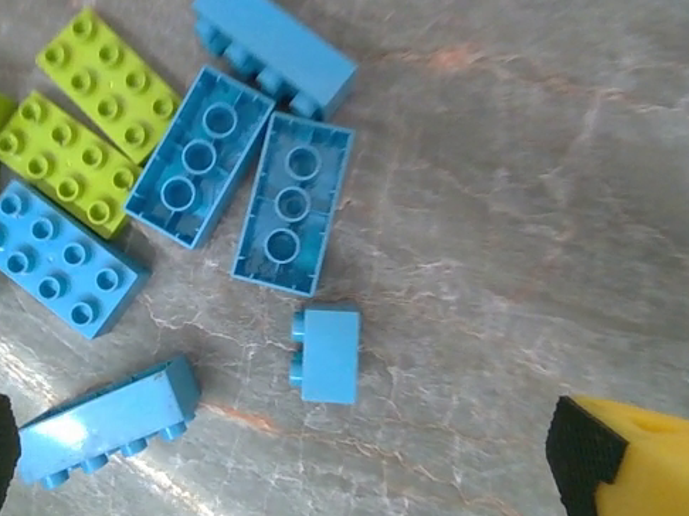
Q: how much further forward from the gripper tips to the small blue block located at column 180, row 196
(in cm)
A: 12.8 centimetres along the approach axis.
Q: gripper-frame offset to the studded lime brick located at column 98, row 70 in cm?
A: You'd move 7.5 centimetres left, 2.6 centimetres up and 16.3 centimetres forward.
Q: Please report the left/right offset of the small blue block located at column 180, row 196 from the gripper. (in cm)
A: 3.9 centimetres left, roughly.
